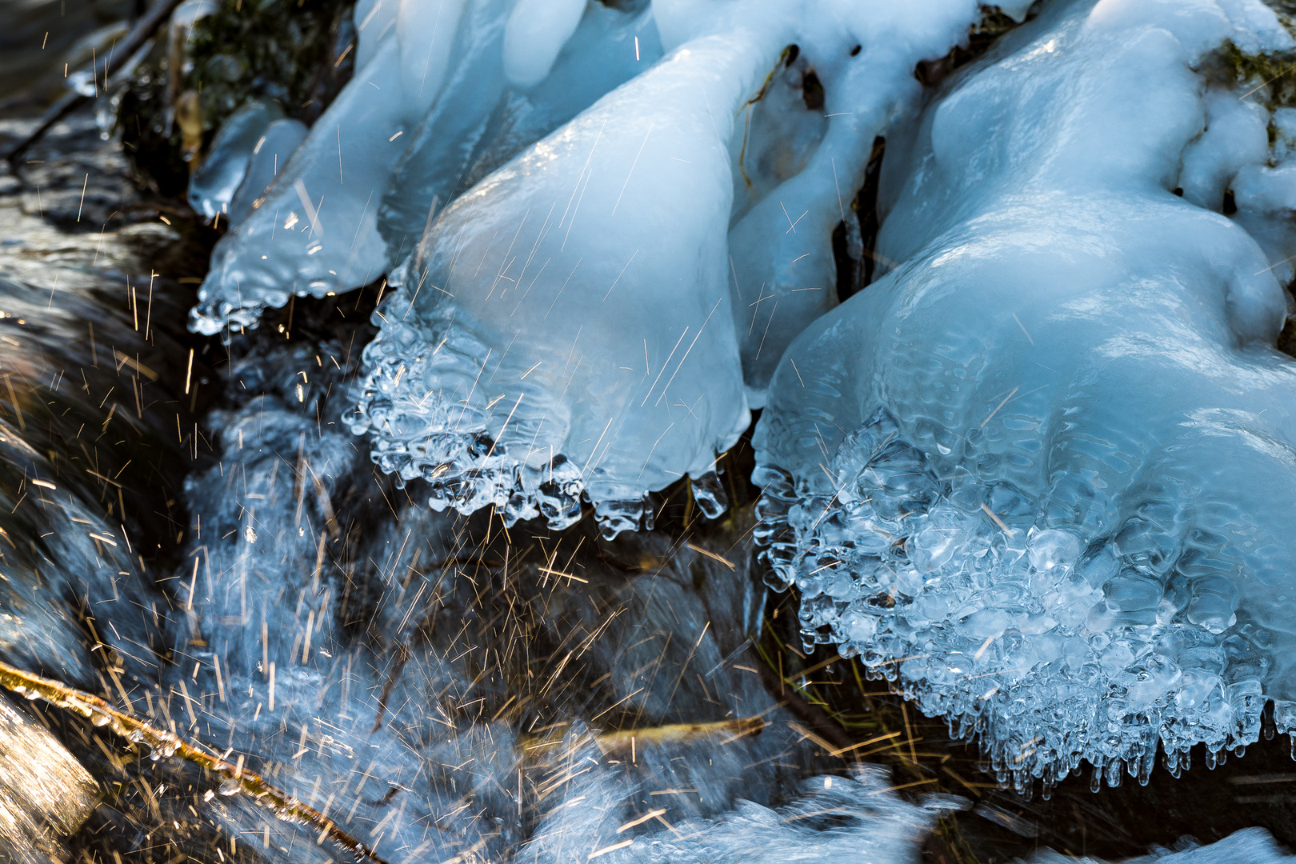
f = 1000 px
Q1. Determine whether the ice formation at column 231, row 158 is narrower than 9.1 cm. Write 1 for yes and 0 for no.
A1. 1

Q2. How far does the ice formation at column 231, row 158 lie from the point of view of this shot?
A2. 54.5 cm

